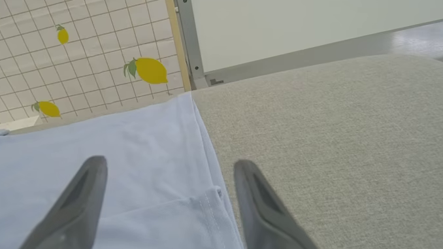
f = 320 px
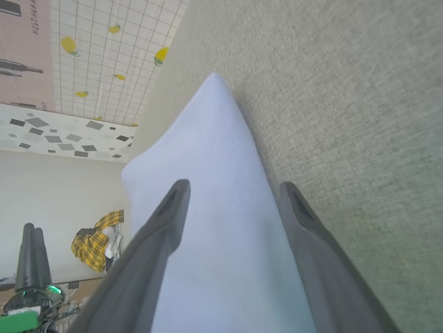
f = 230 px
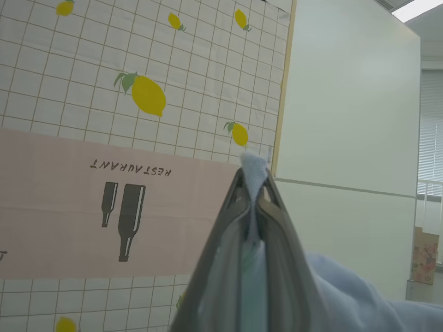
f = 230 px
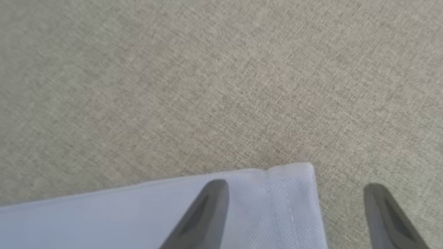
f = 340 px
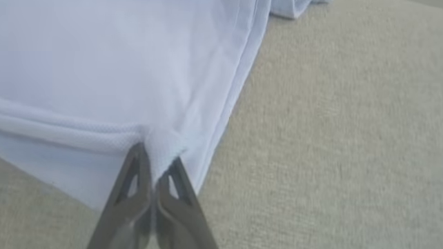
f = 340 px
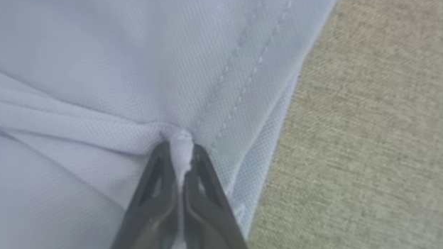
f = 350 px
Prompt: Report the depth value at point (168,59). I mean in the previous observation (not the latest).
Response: 19.9 centimetres.

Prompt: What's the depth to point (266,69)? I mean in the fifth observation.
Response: 24.7 centimetres.

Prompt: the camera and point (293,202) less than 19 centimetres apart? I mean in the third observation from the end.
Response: Yes.

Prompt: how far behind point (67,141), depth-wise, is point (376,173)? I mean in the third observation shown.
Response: 55.9 centimetres.

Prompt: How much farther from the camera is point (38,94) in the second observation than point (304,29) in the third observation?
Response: 31.5 centimetres.

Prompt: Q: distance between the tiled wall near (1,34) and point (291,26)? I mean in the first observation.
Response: 87.3 centimetres.

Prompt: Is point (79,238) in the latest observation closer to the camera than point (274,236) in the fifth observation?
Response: Yes.

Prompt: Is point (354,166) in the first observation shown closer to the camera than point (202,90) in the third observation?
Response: Yes.

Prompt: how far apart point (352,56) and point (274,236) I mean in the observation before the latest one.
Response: 14.8 centimetres.

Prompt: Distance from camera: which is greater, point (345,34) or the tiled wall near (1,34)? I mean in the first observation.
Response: Point (345,34).

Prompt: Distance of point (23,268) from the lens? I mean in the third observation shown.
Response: 50.2 centimetres.

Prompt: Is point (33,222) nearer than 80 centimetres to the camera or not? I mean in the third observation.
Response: Yes.

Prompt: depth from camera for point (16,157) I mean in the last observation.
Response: 9.6 centimetres.

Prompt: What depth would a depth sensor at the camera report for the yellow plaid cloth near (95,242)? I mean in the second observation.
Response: 149.3 centimetres.

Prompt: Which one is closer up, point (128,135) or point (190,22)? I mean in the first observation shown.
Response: Point (128,135).

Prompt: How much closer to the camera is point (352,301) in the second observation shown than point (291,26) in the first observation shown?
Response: 105.5 centimetres.

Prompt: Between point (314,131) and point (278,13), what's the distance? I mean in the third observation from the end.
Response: 6.0 centimetres.

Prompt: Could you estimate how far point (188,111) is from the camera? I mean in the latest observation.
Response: 10.3 centimetres.

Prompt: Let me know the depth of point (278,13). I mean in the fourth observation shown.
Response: 16.3 centimetres.

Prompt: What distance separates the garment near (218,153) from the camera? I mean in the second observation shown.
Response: 15.0 centimetres.

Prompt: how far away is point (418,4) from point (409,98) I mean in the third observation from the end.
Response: 5.5 centimetres.

